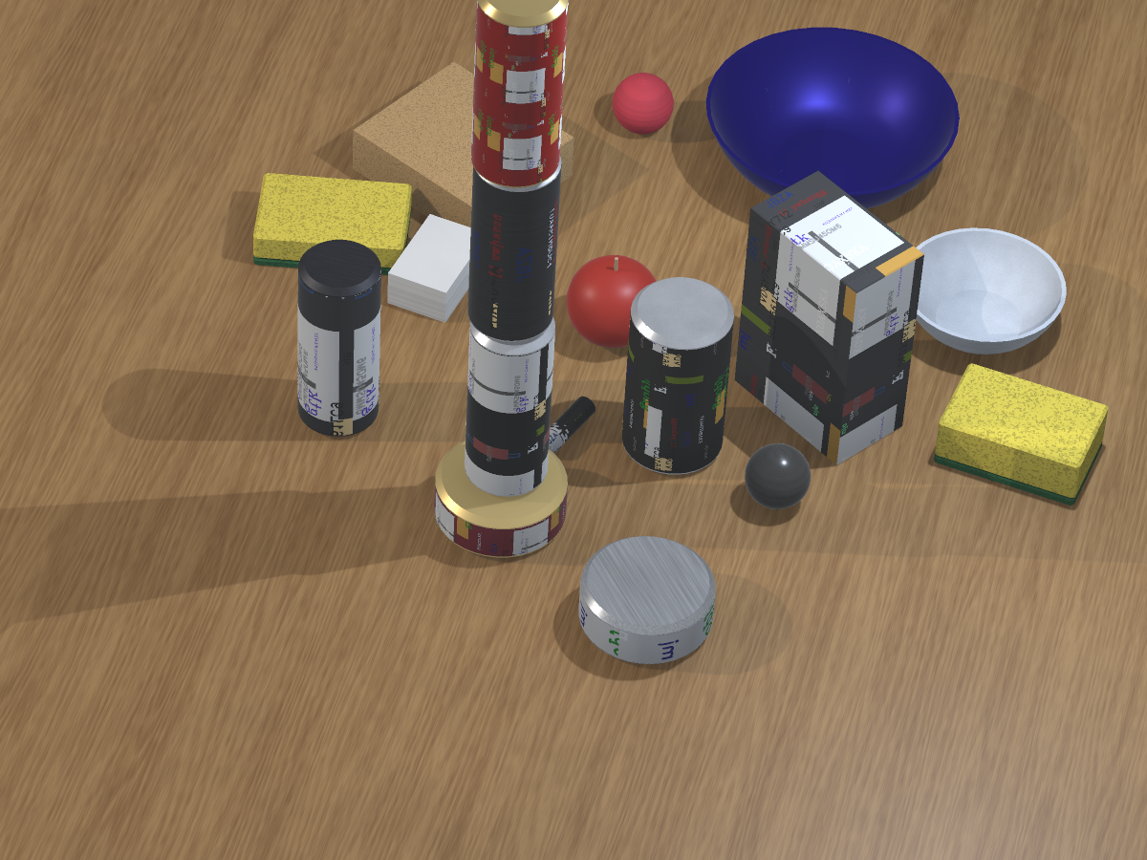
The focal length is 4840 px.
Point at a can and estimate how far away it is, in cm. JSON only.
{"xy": [646, 599], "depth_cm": 302.5}
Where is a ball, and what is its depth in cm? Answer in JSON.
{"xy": [642, 103], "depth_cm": 335.6}
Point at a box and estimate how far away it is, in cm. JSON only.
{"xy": [828, 316], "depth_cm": 309.2}
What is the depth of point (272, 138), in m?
3.368
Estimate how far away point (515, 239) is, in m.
2.923
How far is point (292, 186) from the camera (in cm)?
329.3
